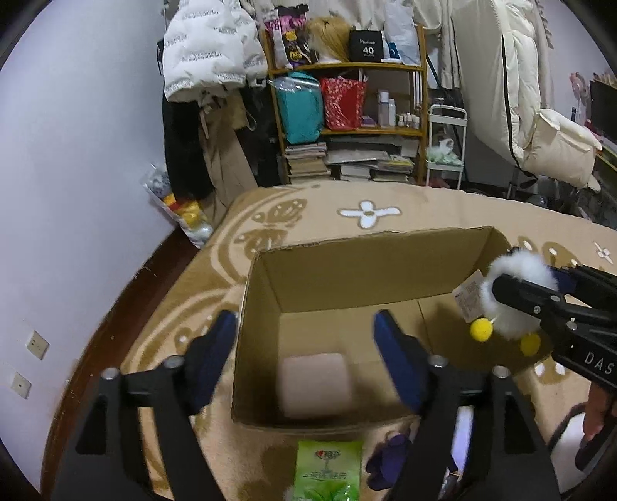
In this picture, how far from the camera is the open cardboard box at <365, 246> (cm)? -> 20.8
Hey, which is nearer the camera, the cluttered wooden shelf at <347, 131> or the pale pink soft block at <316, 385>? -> pale pink soft block
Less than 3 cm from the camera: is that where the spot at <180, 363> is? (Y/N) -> N
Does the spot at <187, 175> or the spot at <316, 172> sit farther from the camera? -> spot at <316, 172>
